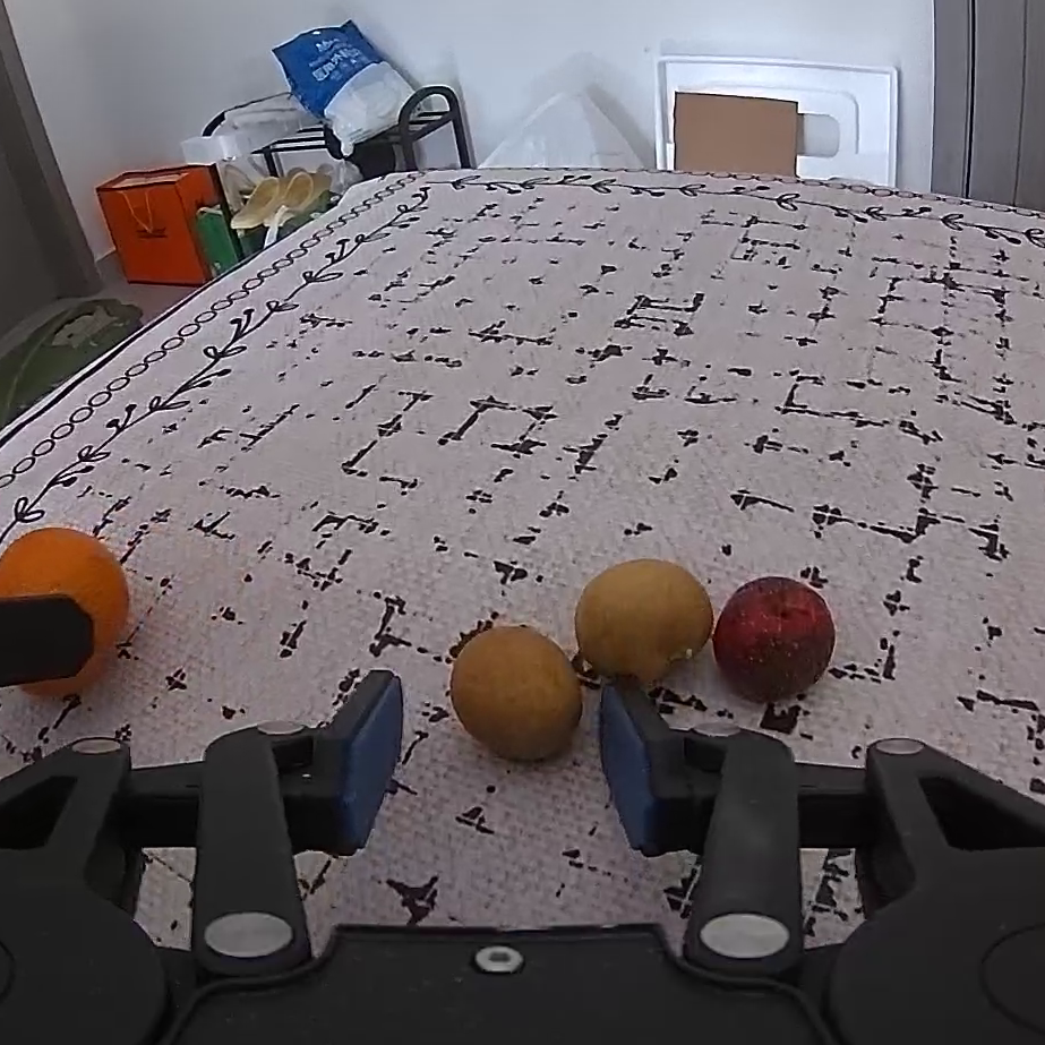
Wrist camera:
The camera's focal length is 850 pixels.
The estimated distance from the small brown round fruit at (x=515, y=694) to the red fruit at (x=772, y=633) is 5.2 centimeters.
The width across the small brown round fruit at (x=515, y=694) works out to 2.5 centimeters.
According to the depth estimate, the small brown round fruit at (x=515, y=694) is 15.8 centimeters from the camera.
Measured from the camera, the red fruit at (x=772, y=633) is 15.9 centimeters away.
